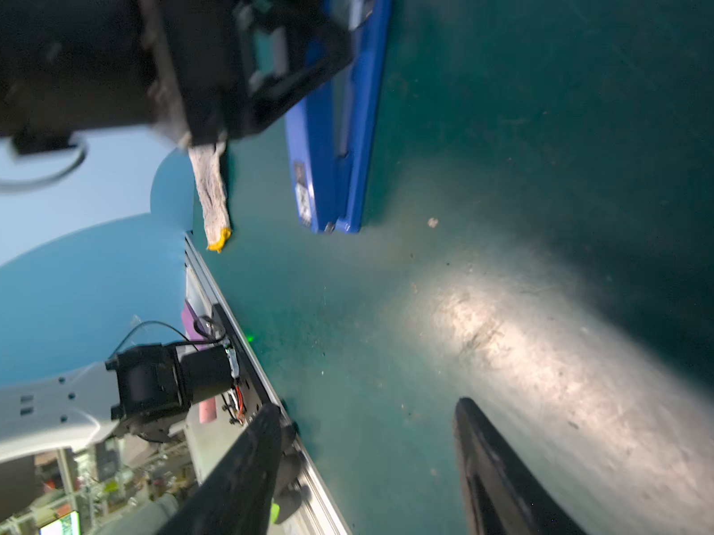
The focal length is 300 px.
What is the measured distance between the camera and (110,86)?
0.305 feet

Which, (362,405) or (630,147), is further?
(362,405)

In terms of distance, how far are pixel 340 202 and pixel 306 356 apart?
0.501 ft

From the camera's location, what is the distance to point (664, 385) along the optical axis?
10.3 cm

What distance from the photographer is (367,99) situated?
0.175 meters

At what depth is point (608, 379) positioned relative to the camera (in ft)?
0.376

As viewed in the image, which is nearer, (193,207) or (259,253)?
(259,253)

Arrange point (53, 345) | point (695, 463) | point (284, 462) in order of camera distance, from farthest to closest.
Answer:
point (53, 345)
point (284, 462)
point (695, 463)

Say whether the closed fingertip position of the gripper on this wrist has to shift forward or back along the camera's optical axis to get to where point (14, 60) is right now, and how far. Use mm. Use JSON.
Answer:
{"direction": "back", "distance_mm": 19}

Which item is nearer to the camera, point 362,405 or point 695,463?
point 695,463

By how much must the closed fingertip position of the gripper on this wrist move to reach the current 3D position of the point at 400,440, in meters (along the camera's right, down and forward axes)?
(0.029, 0.063, 0.110)

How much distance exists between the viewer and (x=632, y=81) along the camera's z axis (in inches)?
3.77

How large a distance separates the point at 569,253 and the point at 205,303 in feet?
1.871

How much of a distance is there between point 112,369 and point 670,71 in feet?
1.544

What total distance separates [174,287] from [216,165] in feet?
1.287

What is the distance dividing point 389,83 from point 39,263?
0.651 metres

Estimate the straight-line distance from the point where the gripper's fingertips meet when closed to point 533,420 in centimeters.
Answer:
9.1

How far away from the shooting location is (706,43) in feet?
0.271

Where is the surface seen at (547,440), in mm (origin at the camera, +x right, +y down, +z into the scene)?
(83, 70, 135)

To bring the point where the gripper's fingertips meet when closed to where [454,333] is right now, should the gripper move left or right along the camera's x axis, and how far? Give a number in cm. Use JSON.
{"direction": "right", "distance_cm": 5.2}

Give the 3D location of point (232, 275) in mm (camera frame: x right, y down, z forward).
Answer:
(-178, 8, 432)

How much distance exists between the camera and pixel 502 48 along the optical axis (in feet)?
0.406

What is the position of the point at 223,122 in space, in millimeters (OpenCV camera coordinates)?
(-47, -48, 104)

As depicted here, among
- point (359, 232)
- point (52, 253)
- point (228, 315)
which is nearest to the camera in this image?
point (359, 232)

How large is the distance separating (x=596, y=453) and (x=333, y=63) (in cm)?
19.5

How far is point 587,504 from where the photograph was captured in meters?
0.127

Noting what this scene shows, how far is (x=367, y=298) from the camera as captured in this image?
8.44 inches
